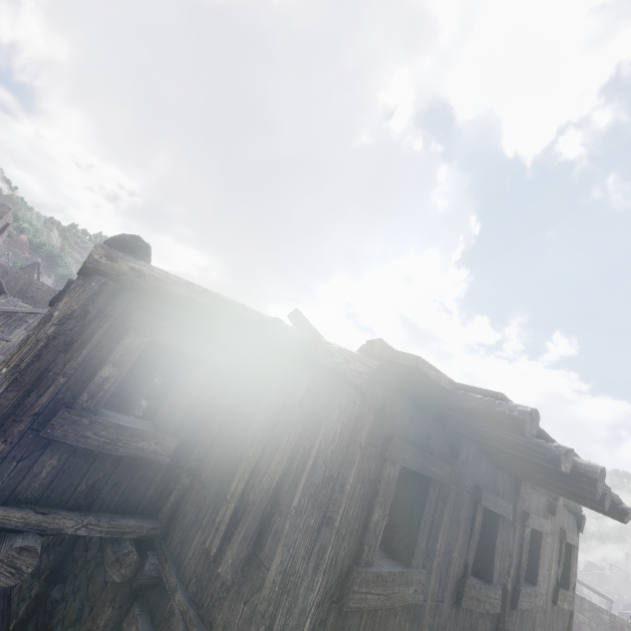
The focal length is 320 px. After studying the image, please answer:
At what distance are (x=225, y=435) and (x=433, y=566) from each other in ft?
9.51

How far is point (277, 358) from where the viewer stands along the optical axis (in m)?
4.44

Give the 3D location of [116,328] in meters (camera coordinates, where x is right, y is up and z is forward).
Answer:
(-2.29, -0.16, 3.66)

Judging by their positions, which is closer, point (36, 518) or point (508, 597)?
point (36, 518)

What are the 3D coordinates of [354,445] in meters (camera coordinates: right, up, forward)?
(0.35, -1.18, 2.86)

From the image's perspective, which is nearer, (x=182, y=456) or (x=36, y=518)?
(x=36, y=518)

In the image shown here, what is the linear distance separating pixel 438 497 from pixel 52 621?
5180 mm

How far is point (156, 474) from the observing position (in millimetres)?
3874

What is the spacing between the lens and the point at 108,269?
11.6ft

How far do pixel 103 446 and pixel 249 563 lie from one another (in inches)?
78.7

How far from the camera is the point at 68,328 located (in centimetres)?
330

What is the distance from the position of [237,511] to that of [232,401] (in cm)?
152

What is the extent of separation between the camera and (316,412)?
3.27m

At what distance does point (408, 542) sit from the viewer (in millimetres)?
3459

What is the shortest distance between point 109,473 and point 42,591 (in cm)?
313

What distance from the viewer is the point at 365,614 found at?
2.88 meters

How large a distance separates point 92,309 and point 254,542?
288 cm

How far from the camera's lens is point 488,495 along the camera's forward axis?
4.53 meters

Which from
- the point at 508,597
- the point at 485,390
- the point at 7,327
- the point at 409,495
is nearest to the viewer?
the point at 485,390

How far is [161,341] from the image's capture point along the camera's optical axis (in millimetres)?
3892

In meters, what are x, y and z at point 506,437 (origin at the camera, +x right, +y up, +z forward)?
(1.95, -1.25, 3.24)

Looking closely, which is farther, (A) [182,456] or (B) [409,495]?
(A) [182,456]

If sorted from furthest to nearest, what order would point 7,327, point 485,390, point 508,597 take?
point 7,327 → point 508,597 → point 485,390
